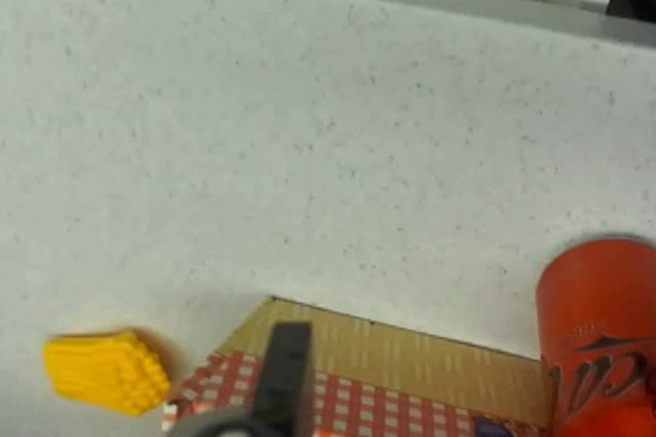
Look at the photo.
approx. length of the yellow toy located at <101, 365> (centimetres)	6.0
